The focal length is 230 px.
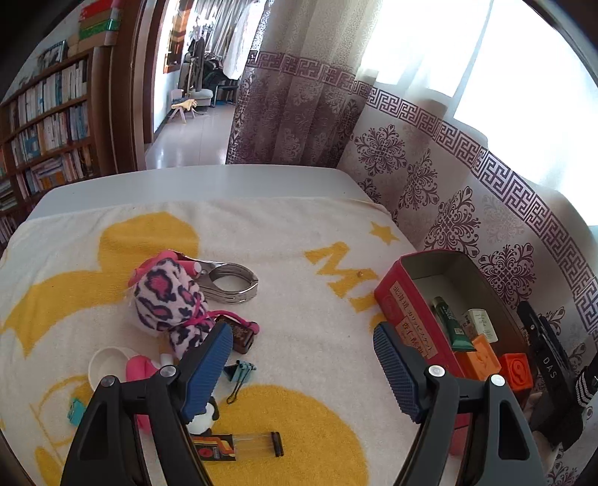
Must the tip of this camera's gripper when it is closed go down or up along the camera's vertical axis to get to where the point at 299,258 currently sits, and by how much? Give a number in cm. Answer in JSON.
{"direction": "up", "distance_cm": 4.0}

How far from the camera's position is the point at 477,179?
0.808ft

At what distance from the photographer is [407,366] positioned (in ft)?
0.244

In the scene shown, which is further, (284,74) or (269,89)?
(269,89)

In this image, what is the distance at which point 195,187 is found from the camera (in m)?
0.359

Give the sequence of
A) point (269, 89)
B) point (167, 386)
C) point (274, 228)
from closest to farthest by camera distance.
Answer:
point (167, 386) → point (274, 228) → point (269, 89)

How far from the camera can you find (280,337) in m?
0.212

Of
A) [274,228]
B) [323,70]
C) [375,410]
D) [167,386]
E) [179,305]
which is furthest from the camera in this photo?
[323,70]

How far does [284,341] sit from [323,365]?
0.140 ft

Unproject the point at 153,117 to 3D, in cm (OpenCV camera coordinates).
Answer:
(-156.8, -152.2, 166.6)

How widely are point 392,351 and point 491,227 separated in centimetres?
30.7

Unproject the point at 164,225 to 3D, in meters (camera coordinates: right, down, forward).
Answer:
(-0.193, -0.053, 0.277)

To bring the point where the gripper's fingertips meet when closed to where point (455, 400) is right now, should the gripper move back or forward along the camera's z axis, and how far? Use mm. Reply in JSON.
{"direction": "back", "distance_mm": 79}

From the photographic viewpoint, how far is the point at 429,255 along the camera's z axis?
0.280 meters

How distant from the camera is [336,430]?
0.518ft

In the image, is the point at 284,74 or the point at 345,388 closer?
the point at 345,388

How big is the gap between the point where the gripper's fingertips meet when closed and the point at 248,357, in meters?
0.092

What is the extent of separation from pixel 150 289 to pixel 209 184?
0.297m

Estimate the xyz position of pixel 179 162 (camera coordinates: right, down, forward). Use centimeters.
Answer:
(-113.4, -92.8, 175.3)

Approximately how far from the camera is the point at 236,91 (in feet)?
10.662

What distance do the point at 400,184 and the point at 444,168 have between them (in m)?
0.153

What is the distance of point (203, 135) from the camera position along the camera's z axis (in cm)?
224.2

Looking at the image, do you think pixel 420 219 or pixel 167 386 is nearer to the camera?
pixel 167 386

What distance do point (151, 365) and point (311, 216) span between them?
300mm

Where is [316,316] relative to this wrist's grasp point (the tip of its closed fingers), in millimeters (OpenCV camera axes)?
(14, 22, 106)

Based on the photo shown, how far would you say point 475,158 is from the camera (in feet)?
0.874

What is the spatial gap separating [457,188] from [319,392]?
1.267ft
